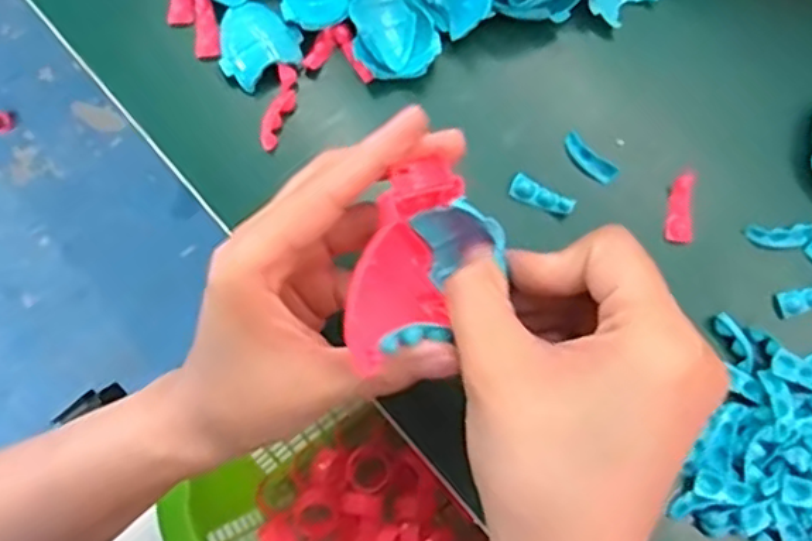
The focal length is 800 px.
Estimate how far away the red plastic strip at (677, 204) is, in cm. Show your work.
Edges: (681, 173), (679, 244)
Actual size ≈ 3.3 cm
Apparent size = √((681 − 679)² + (244 − 173)²) = 71 px
Depth = focal length × actual size / apparent size = 800 × 3.3 / 71 = 37.2 cm
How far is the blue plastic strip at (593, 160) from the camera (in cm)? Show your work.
Edges: (564, 139), (614, 181)
Actual size ≈ 3.0 cm
Apparent size = √((614 − 564)² + (181 − 139)²) = 65 px
Depth = focal length × actual size / apparent size = 800 × 3.0 / 65 = 36.9 cm
